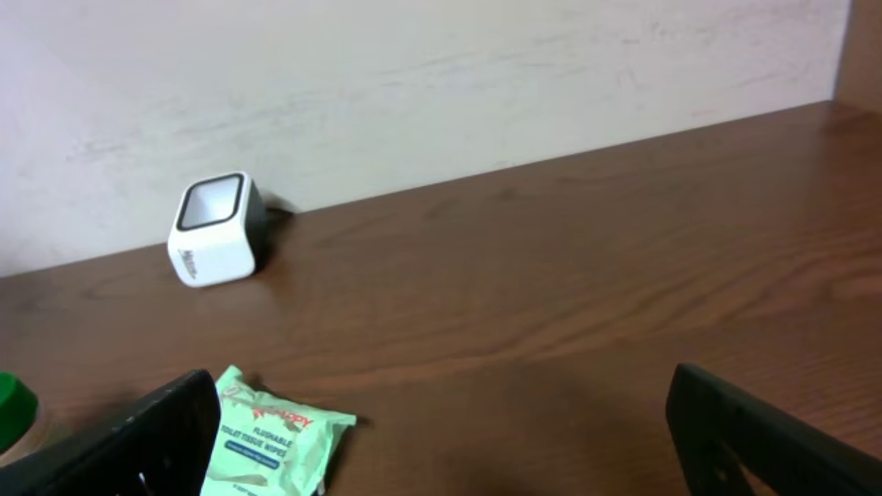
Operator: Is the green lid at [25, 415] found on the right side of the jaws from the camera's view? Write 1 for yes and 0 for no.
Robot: 0
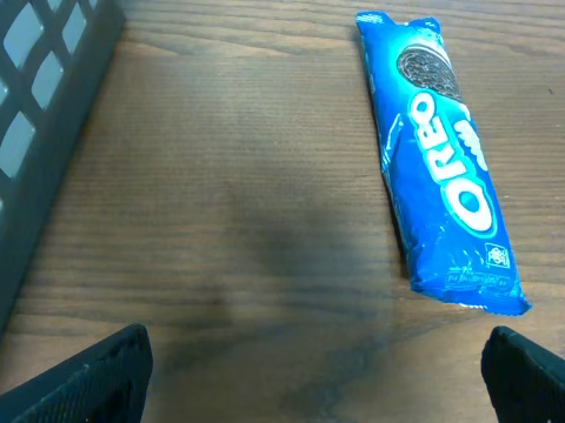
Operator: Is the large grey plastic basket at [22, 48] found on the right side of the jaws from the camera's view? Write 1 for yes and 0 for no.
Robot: 0
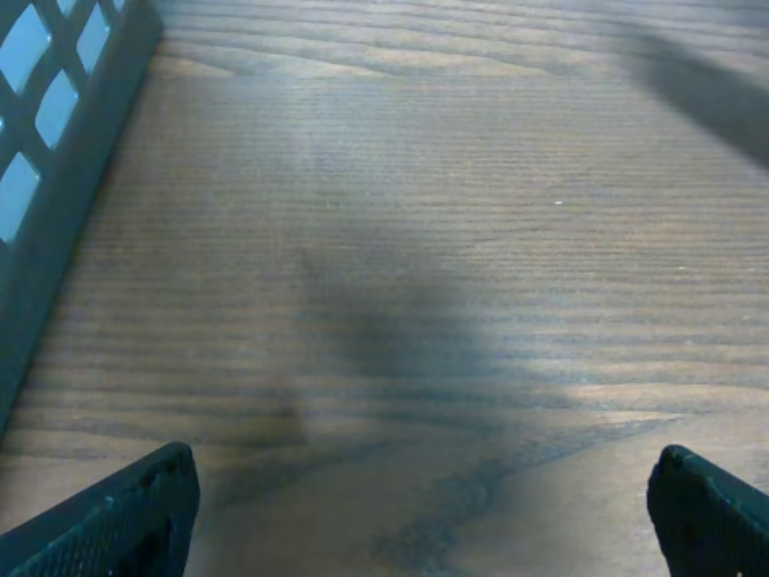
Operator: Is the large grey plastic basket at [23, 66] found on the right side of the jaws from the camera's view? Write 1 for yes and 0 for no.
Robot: 0
